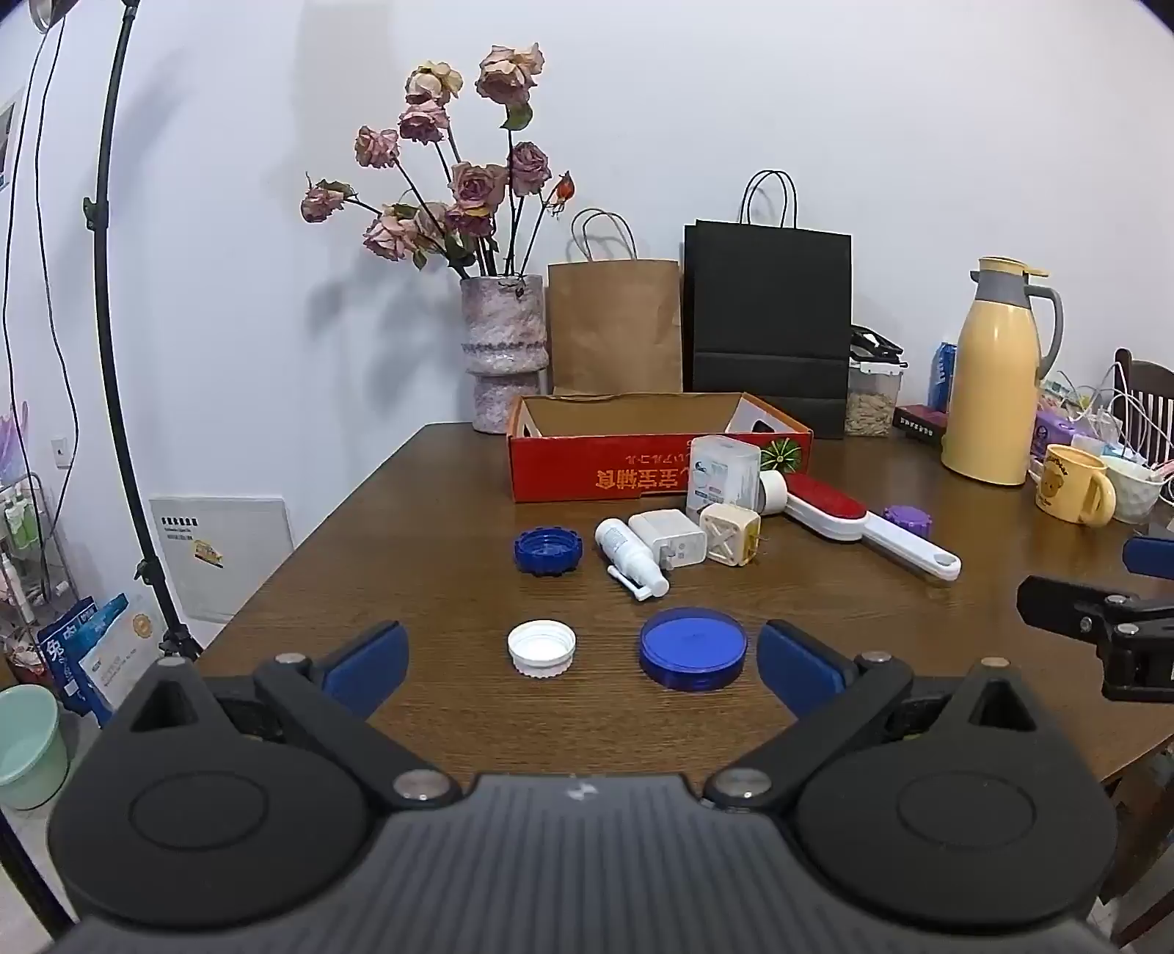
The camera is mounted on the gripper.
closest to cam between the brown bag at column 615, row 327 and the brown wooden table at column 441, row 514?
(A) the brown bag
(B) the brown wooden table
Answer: B
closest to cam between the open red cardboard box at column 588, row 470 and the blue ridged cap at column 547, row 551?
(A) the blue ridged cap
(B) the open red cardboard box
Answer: A
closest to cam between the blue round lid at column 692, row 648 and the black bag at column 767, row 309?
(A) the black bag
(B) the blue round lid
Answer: B
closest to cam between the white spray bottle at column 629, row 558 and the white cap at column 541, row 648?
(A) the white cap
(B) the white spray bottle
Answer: A
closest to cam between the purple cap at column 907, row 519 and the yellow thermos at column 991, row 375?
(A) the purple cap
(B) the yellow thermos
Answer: A
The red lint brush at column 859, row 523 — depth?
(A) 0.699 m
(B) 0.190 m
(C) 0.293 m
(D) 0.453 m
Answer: D
